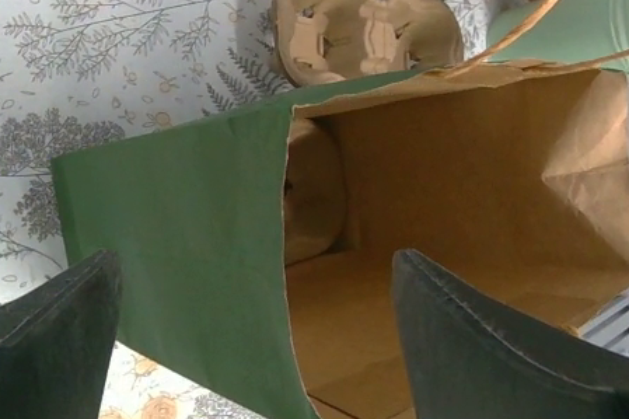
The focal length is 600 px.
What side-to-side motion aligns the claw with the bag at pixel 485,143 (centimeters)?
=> For the bag at pixel 485,143: 13 centimeters to the right.
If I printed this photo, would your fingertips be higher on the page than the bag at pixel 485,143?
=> No.
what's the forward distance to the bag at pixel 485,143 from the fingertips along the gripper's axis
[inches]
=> It's 6 inches.
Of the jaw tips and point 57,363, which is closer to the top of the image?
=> The jaw tips are closer to the top edge than point 57,363.
